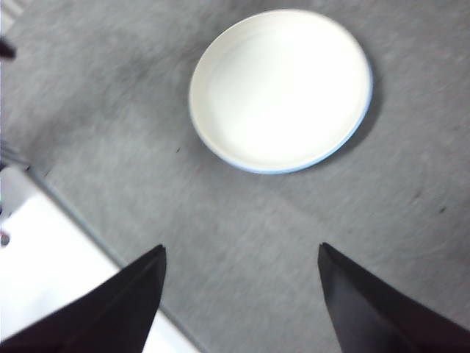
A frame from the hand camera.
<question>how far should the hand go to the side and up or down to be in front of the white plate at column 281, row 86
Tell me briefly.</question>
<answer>4.9 centimetres right and 2.7 centimetres up, then it's aligned.</answer>
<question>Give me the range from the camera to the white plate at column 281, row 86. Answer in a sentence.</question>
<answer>It's about 40.2 centimetres away.</answer>
